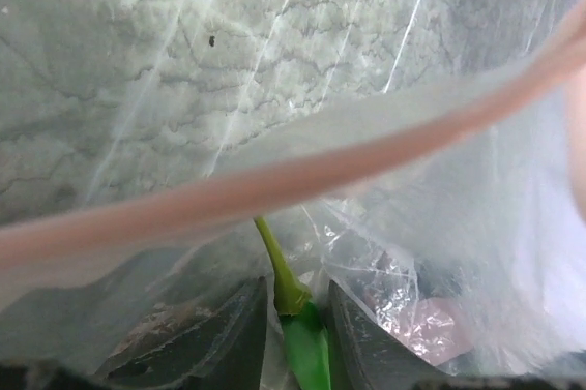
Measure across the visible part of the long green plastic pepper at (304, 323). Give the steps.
Physical size ≈ 1.5 cm
Opposite edges: (282, 328), (320, 320)
Apparent size = √((320 - 282)² + (328 - 320)²) = 39 px
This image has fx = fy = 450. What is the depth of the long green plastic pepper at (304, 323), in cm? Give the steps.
Distance = focal length × physical size / apparent size = 450 × 1.5 / 39 = 17.3 cm
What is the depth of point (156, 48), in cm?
10.3
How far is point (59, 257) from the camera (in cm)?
9.4
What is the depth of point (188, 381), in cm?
6.7
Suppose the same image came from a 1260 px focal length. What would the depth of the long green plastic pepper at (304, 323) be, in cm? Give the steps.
Distance = focal length × physical size / apparent size = 1260 × 1.5 / 39 = 48.5 cm
